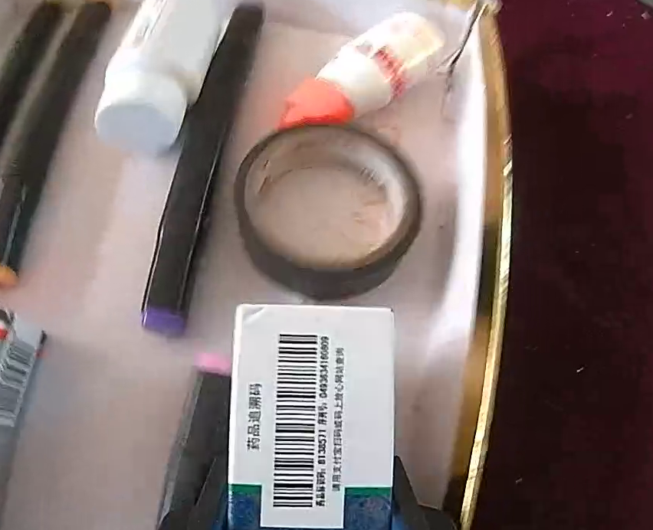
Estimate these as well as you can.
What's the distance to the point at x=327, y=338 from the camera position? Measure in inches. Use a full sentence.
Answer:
Along the camera's viewing axis, the point at x=327, y=338 is 3.9 in out.
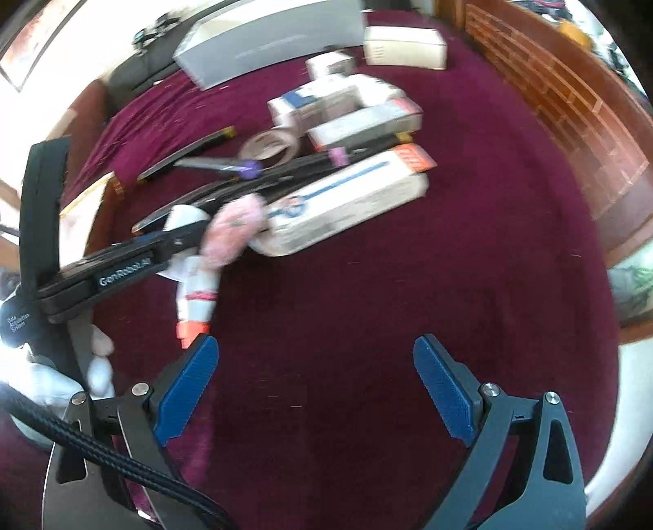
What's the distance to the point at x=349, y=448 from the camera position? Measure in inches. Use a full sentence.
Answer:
Along the camera's viewing axis, the point at x=349, y=448 is 5.3 in out.
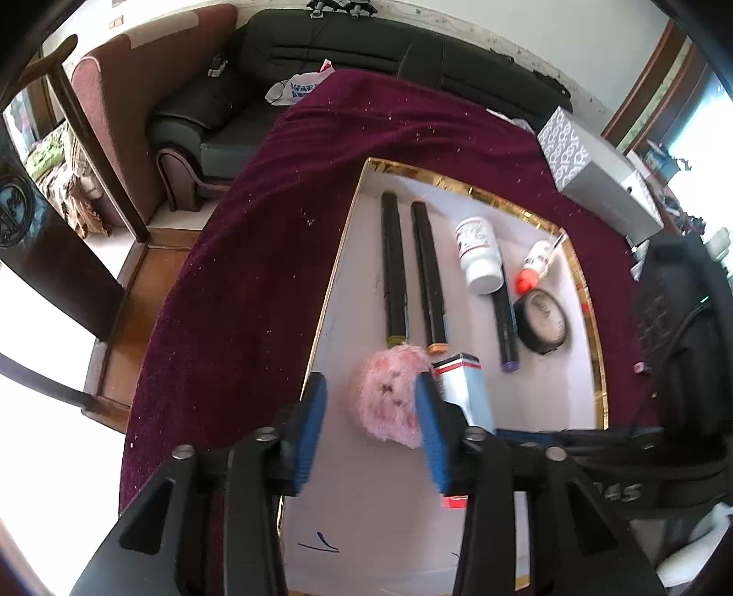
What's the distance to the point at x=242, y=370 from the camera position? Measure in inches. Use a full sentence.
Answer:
Along the camera's viewing axis, the point at x=242, y=370 is 6.2 in out.
